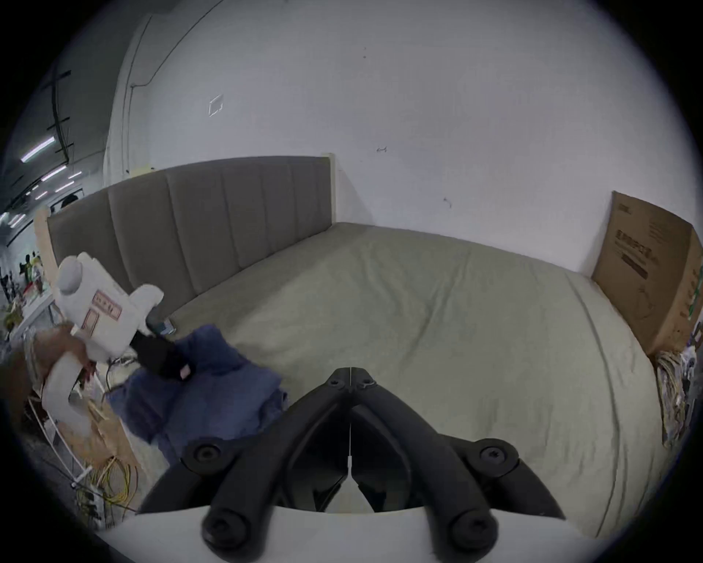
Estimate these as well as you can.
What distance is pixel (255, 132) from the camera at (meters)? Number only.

1.070

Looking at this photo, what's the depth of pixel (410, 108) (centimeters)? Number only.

70.4

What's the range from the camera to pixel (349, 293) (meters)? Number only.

0.493

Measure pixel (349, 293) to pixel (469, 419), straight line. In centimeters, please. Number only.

36.3

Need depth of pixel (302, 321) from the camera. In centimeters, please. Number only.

40.5

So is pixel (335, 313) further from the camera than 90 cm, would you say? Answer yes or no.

no

